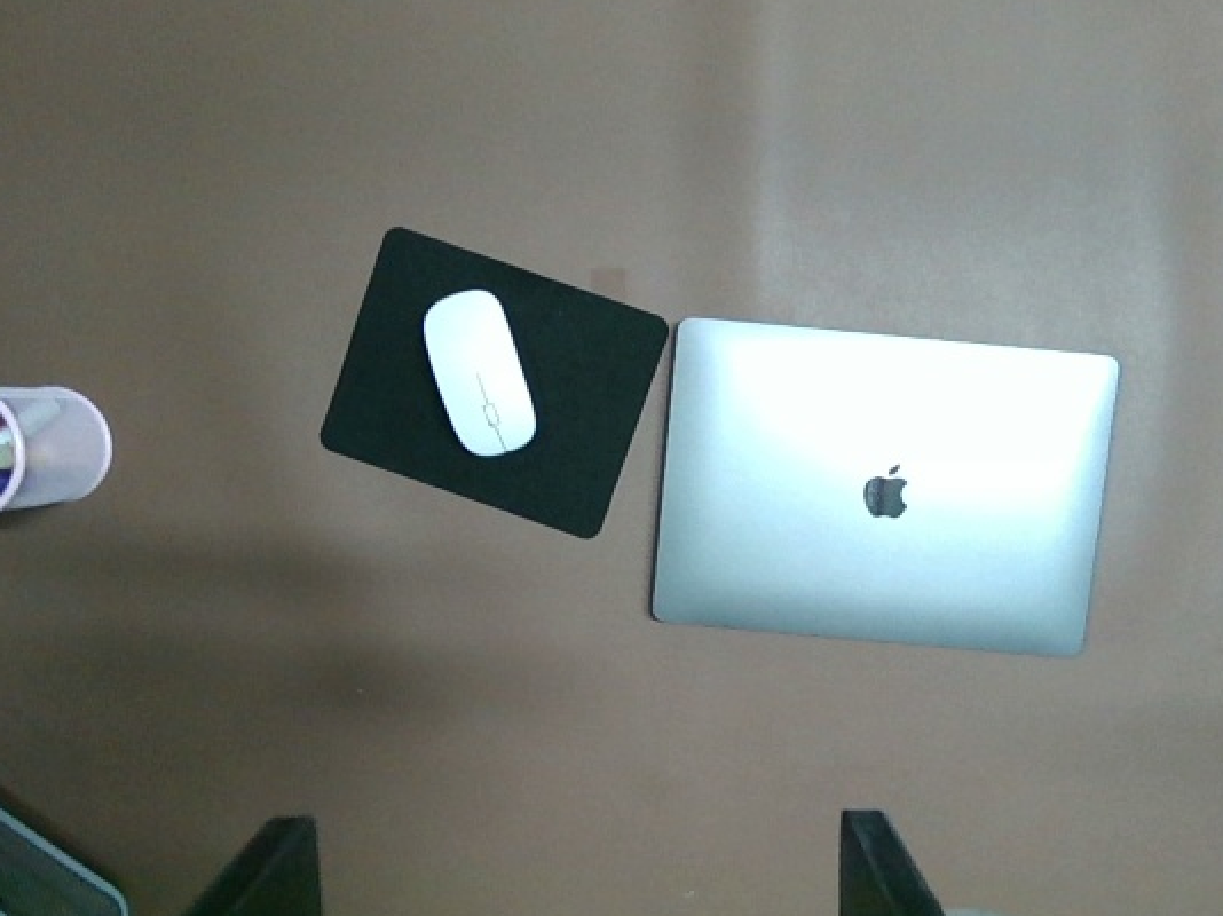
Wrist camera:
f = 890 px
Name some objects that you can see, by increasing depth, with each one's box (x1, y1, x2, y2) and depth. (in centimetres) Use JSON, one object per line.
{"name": "white computer mouse", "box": [424, 289, 536, 458], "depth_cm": 59.5}
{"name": "black mouse pad", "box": [321, 229, 669, 538], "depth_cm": 61.2}
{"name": "silver laptop", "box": [653, 318, 1118, 655], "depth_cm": 61.3}

